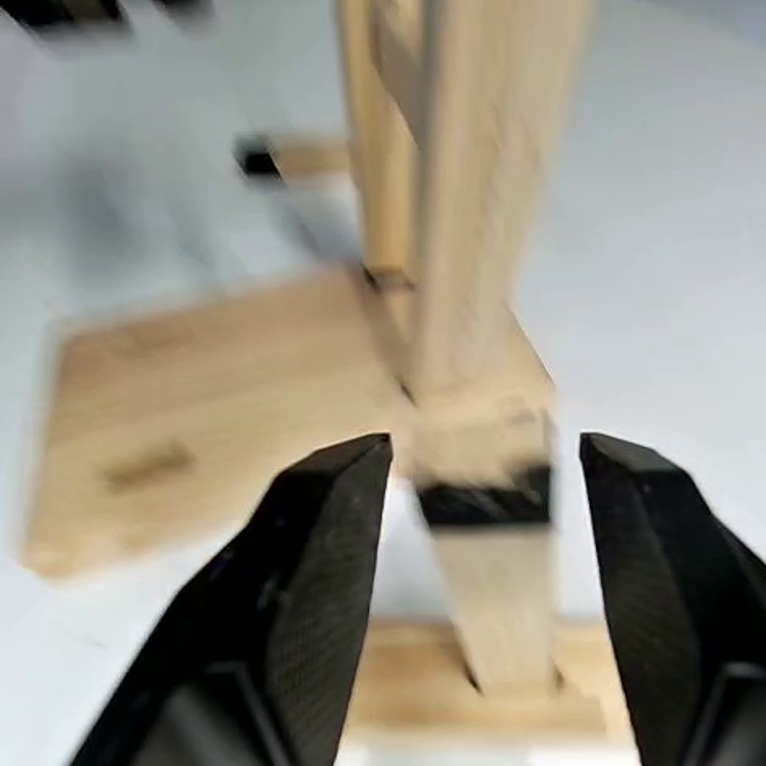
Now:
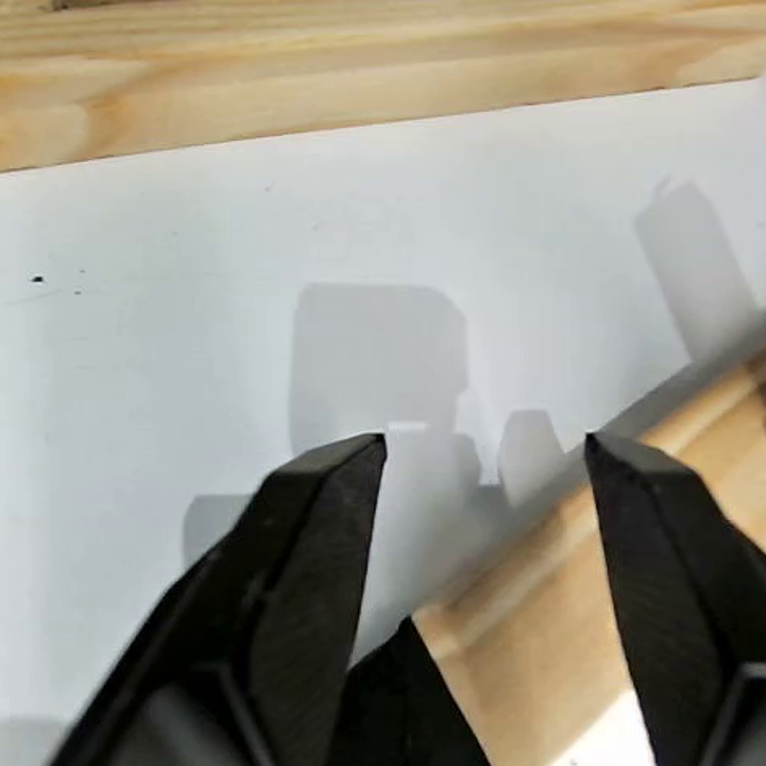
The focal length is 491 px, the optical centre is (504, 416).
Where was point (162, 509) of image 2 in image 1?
out of view
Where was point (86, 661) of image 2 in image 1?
out of view
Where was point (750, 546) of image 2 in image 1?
on the gripper
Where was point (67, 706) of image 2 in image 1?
out of view
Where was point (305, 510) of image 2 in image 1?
on the gripper
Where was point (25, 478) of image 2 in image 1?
out of view
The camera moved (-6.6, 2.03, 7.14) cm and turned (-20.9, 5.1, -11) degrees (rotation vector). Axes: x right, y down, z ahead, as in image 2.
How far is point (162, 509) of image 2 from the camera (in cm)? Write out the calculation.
Same point in image 1: out of view, so can't triangulate
Depth ≈ 11.3 cm
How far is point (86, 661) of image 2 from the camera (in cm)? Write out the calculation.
Same point in image 1: out of view, so can't triangulate
Depth ≈ 10.2 cm
